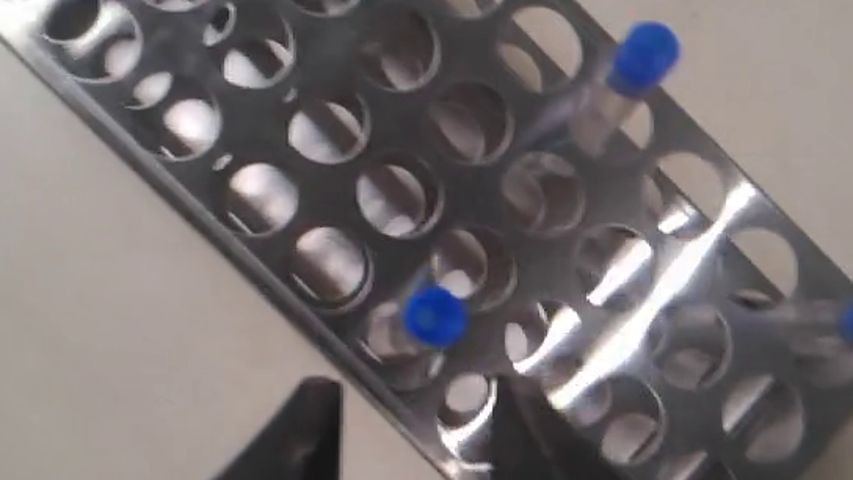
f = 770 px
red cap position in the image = No red cap in view.
